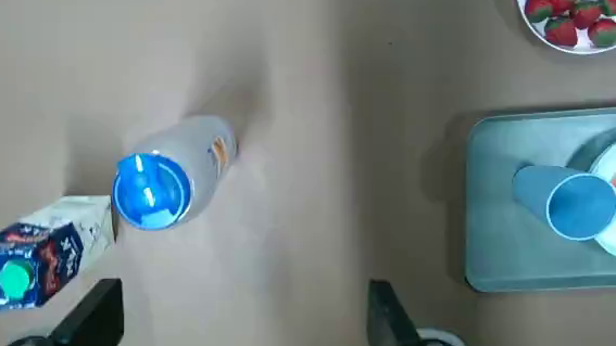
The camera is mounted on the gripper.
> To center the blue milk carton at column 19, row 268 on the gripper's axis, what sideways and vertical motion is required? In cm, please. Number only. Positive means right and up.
[-25.8, -10.8]
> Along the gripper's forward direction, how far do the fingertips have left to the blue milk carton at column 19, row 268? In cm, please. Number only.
26.4
